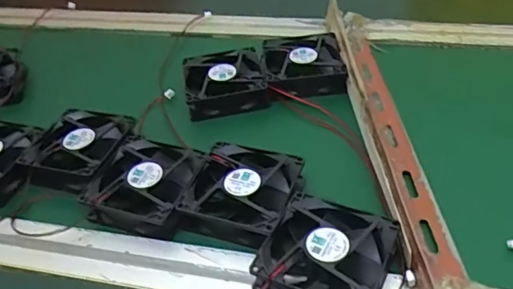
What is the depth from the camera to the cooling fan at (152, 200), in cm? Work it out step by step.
Edges: (80, 196), (177, 225)
Physical span across the view ≈ 8.5 cm
Span in pixels = sqrt((177 - 80)^2 + (225 - 196)^2) = 101 px
Focal length ≈ 500 px
Distance from the camera = focal length * physical span / span in pixels = 500 * 8.5 / 101 = 42.1 cm
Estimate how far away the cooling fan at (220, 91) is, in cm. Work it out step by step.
Edges: (185, 90), (265, 77)
Physical span across the view ≈ 8.4 cm
Span in pixels = sqrt((265 - 185)^2 + (90 - 77)^2) = 81 px
Distance from the camera = focal length * physical span / span in pixels = 500 * 8.4 / 81 = 51.9 cm
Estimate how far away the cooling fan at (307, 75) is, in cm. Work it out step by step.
Edges: (263, 65), (345, 65)
Physical span across the view ≈ 8.6 cm
Span in pixels = 345 - 263 = 82 px
Distance from the camera = focal length * physical span / span in pixels = 500 * 8.6 / 82 = 52.4 cm
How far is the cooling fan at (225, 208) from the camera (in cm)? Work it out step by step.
Edges: (179, 227), (303, 161)
Physical span across the view ≈ 11.1 cm
Span in pixels = sqrt((303 - 179)^2 + (227 - 161)^2) = 140 px
Distance from the camera = focal length * physical span / span in pixels = 500 * 11.1 / 140 = 39.6 cm
